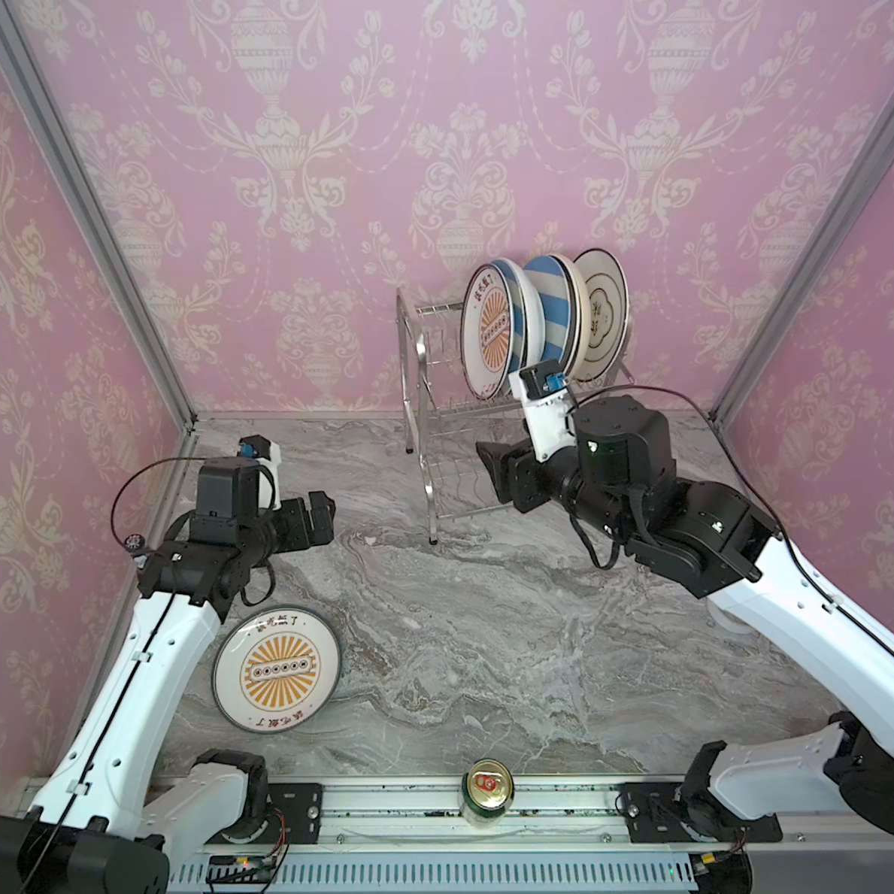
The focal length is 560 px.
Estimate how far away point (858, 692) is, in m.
0.412
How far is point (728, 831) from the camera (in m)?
0.678
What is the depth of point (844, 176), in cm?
86.9
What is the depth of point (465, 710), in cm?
84.4
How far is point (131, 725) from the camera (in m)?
0.429
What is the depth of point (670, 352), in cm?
114.1
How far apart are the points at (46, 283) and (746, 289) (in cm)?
117.3
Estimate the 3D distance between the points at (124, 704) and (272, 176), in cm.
78.5
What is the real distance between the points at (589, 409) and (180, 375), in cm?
99.5
